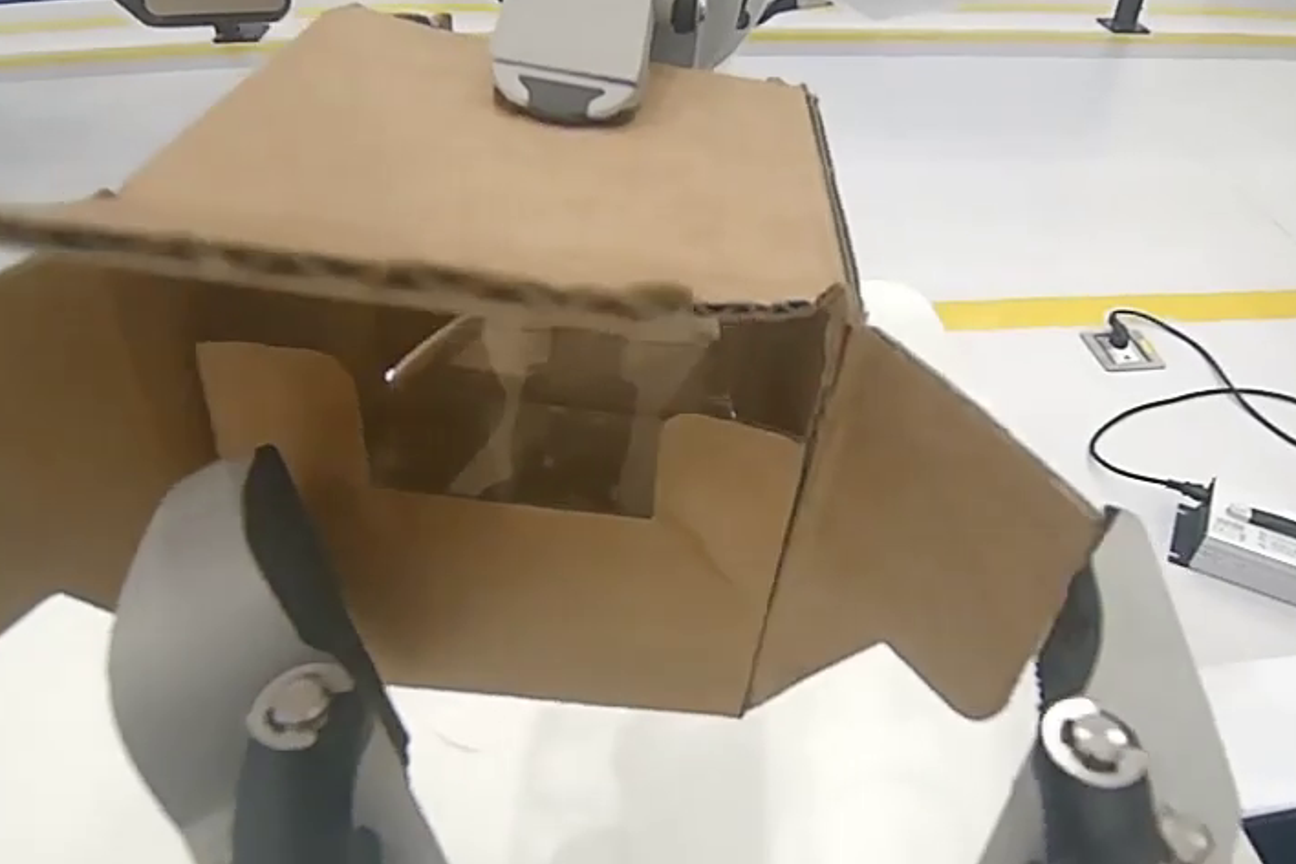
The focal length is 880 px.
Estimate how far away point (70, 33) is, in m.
2.55
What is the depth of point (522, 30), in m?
0.12
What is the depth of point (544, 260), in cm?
8.9
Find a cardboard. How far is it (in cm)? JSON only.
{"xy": [625, 275], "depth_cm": 9.0}
